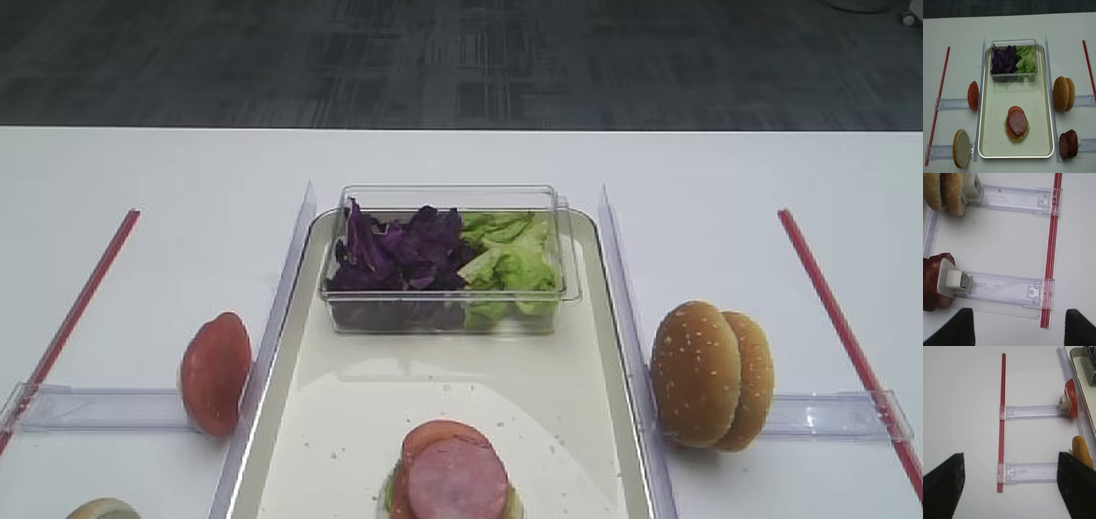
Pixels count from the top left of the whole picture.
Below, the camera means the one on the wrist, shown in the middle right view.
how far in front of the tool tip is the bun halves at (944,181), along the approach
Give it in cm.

17.5 cm

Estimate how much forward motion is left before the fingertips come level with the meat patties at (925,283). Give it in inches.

4.7 in

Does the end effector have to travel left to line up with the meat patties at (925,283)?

Yes

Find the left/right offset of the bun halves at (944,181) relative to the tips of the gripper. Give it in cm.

Left: 8.2 cm

